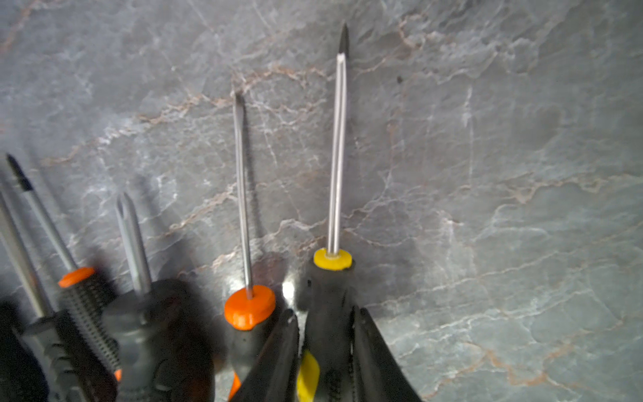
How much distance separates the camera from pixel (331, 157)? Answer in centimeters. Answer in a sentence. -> Pixel (331, 157) has a depth from the camera of 8.5cm.
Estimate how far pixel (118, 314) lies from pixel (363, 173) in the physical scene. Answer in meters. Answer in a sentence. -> The Euclidean distance from pixel (363, 173) to pixel (118, 314) measures 0.102m.
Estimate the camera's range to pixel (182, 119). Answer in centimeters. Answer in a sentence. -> The distance between the lens and pixel (182, 119) is 8.6cm.
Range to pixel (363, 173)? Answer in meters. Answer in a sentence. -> The camera sees pixel (363, 173) at a depth of 0.086m.
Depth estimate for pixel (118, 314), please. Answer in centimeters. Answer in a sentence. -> In this image, the depth of pixel (118, 314) is roughly 8.1cm.
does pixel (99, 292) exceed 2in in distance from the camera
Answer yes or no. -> Yes.
